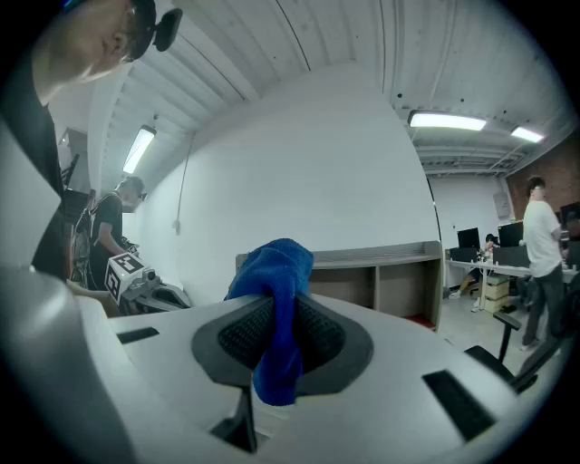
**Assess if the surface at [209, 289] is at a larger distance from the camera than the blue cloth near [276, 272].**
yes

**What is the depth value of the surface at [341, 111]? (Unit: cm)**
69 cm

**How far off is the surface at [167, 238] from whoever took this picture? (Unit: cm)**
130 cm

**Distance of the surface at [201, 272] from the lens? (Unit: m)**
0.97 m

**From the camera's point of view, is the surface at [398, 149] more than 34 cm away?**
yes

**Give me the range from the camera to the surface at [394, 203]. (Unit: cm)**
54 cm

